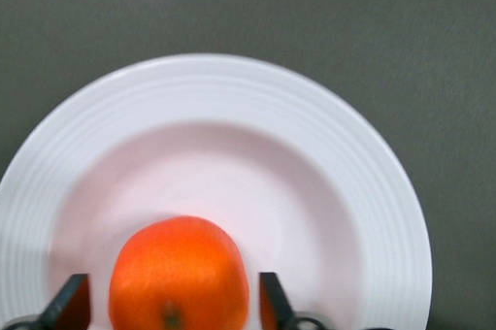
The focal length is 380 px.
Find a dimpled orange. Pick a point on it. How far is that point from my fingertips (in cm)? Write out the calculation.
Where the fingertips would meet: at (175, 304), depth ≈ 16.4 cm
Dimpled orange: at (179, 292), depth ≈ 14.7 cm
Ahead = object depth - fingertip depth = 14.7 - 16.4 = -1.7 cm
Right of the fingertips ≈ 0.3 cm
Down from the fingertips ≈ -1.1 cm
Total distance = √(ahead² + right² + down²) = √((-1.7)² + 0.3² + (-1.1)²) = 2.0 cm
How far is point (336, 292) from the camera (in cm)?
19.9
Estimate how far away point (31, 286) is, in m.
0.193
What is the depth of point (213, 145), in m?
0.196
